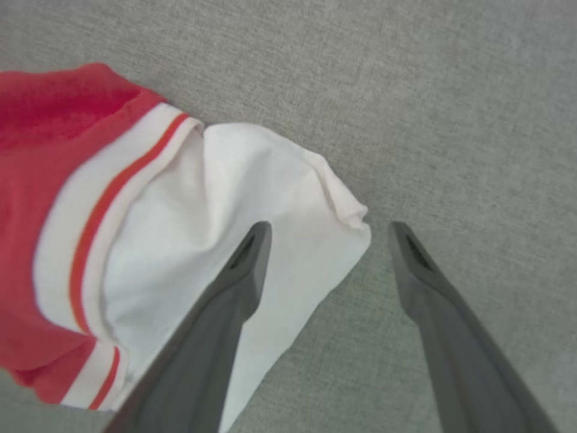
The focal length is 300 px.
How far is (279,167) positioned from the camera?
4.59 inches

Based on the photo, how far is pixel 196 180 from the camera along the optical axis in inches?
4.55

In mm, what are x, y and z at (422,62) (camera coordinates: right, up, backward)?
(59, 68, -121)

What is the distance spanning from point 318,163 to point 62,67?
114 mm

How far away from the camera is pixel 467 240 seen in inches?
4.87

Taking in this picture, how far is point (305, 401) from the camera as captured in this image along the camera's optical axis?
0.441 feet

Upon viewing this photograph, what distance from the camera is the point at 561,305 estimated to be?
0.12 meters

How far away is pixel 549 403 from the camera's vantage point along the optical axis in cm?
12.7

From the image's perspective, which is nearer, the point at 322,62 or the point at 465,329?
the point at 465,329

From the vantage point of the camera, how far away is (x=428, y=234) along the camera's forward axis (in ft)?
0.41

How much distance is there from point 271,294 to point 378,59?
11.2 centimetres

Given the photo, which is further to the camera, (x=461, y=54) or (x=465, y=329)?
(x=461, y=54)

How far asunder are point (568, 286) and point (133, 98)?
21.2cm

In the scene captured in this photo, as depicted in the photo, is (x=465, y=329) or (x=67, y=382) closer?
(x=465, y=329)

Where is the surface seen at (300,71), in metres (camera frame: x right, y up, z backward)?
(0.005, 0.061, -0.123)

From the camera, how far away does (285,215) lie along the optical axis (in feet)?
0.39

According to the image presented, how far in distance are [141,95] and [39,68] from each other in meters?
0.05

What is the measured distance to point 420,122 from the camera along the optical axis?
0.400 feet

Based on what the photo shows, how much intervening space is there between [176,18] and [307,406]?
0.18 meters

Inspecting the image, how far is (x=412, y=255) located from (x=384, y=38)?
0.319 ft

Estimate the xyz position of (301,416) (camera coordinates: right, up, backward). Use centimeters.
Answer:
(0.6, -9.3, -13.6)
